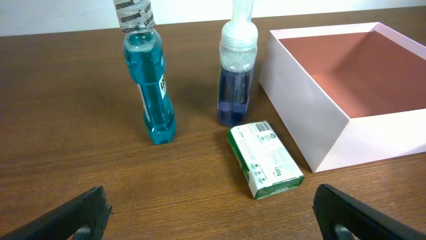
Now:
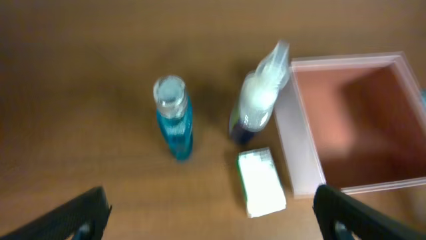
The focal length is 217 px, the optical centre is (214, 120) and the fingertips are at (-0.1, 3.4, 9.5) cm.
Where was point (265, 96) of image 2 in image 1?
[242, 29]
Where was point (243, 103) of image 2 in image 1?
[223, 50]
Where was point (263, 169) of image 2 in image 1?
[265, 137]
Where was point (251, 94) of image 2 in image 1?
[227, 33]
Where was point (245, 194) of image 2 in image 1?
[247, 168]
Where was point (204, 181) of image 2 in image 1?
[191, 165]
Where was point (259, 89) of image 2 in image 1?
[234, 24]
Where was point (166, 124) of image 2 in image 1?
[128, 43]
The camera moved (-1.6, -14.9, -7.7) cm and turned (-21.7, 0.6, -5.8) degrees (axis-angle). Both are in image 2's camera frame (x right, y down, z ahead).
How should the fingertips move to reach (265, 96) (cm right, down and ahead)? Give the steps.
In image 1: (242, 29)
Lens distortion: small
Corrected for the turn = (242, 29) rotated by (21.7, -0.6, 5.8) degrees = (264, -88)
Shift in y = -88 - 96 = -184 px
Pixels from centre = -88 - 120 = -208 px
Depth = (focal length * move down - pixels from centre * move ahead) / shift = (217 * (-14.9) - (-208) * (-7.7)) / (-184) = (-3233.3 - 1601.6) / (-184) = -4834.9 / (-184) = 26.3 cm
Right of the camera = (x - centre x) * depth / focal length = (265 - 214) * 26.3 / 217 = 6.2 cm
Down from the camera = (y - centre y) * depth / focal length = (96 - 120) * 26.3 / 217 = -2.9 cm
Offset = (right, down, depth) - fingertips = (6.2, -2.9, 26.3) - (-0.1, 3.4, 9.5) = (6.3, -6.3, 16.8) cm
Between the fingers? no
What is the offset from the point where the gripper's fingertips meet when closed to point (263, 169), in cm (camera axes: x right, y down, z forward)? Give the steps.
In image 1: (265, 137)
Lens distortion: small
Corrected for the turn = (265, 137) rotated by (21.7, -0.6, 5.8) degrees = (267, 58)
Shift in y = 58 - 169 = -111 px
Pixels from centre = 58 - 120 = -62 px
Depth = (focal length * move down - pixels from centre * move ahead) / shift = (217 * (-14.9) - (-62) * (-7.7)) / (-111) = (-3233.3 - 477.4) / (-111) = -3710.7 / (-111) = 33.4 cm
Right of the camera ~ 7.7 cm
Down from the camera ~ 7.5 cm
Offset = (right, down, depth) - fingertips = (7.7, 7.5, 33.4) - (-0.1, 3.4, 9.5) = (7.8, 4.1, 23.9) cm
Between the fingers? no
